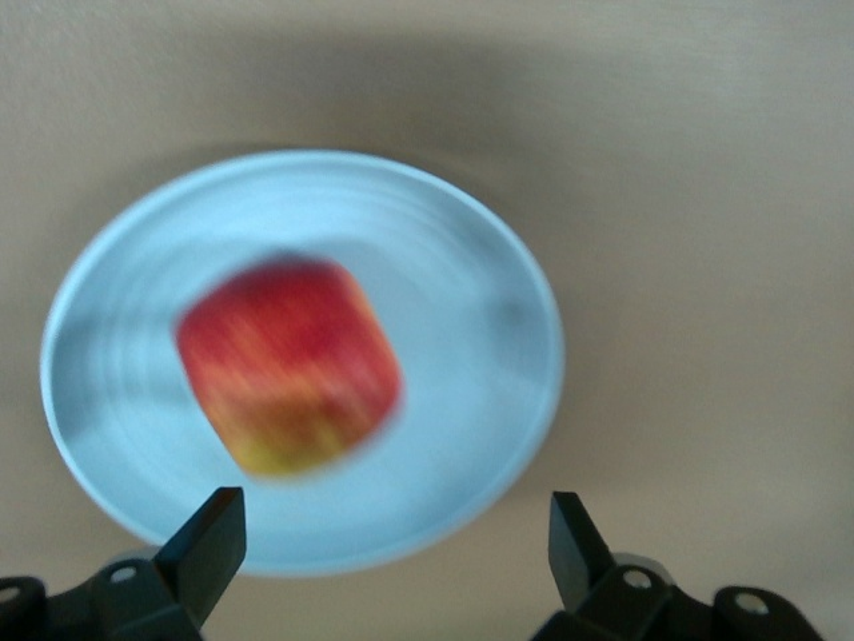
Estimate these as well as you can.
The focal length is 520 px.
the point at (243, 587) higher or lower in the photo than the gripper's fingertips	lower
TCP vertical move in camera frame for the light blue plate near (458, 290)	up
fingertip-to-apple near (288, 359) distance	7.2 cm
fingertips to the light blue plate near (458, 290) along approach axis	6.3 cm
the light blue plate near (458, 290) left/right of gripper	right
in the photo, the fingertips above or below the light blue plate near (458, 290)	below
